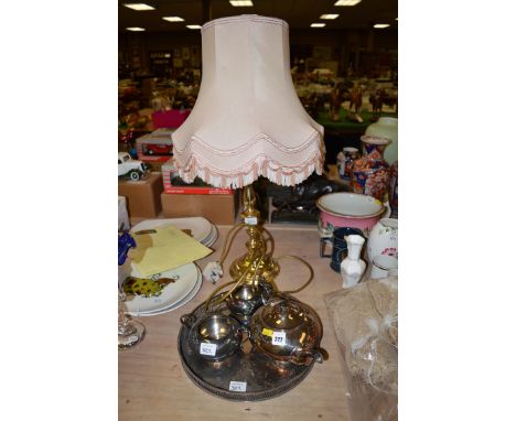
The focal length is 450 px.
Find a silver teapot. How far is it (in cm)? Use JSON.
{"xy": [288, 331], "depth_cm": 87.9}
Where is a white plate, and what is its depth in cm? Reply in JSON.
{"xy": [180, 224], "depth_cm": 139.3}
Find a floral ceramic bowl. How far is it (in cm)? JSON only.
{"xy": [348, 212], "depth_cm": 129.9}
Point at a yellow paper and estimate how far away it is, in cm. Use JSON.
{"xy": [165, 250], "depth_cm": 121.6}
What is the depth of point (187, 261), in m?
1.17
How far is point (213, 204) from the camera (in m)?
1.43
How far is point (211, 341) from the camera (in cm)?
89.2
